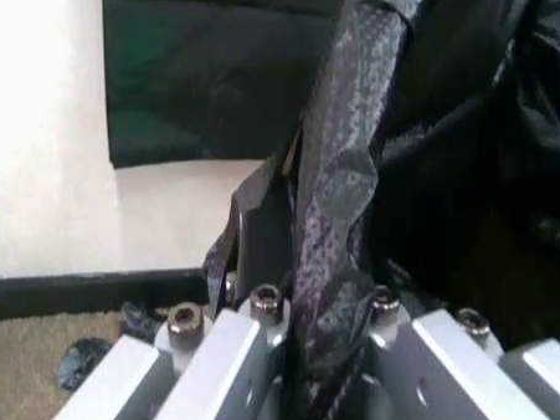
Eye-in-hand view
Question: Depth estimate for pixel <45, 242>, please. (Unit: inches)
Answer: Roughly 17.0 inches.

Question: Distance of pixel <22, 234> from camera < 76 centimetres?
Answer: Yes.

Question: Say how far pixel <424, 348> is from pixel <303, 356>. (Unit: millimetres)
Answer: Roughly 24 millimetres.

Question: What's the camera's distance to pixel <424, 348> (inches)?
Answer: Roughly 3.0 inches.

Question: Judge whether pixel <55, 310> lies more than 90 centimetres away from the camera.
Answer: No.

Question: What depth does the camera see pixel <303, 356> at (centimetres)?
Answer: Roughly 8.6 centimetres.

